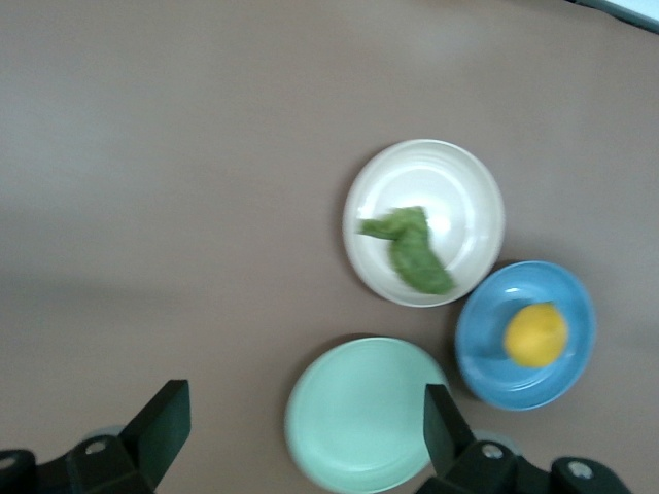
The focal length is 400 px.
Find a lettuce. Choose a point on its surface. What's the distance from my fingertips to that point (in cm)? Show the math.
Where the fingertips would meet: at (307, 402), depth ≈ 16.4 cm
Lettuce: at (411, 252), depth ≈ 46.7 cm
Ahead = object depth - fingertip depth = 46.7 - 16.4 = 30.3 cm
Right of the fingertips ≈ 10.2 cm
Down from the fingertips ≈ -6.1 cm
Straight-line distance = sqrt(ahead^2 + right^2 + down^2) = sqrt(30.3^2 + 10.2^2 + (-6.1)^2) = 32.5 cm
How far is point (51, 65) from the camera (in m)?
0.40
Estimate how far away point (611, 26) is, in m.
0.53
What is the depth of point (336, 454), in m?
0.49
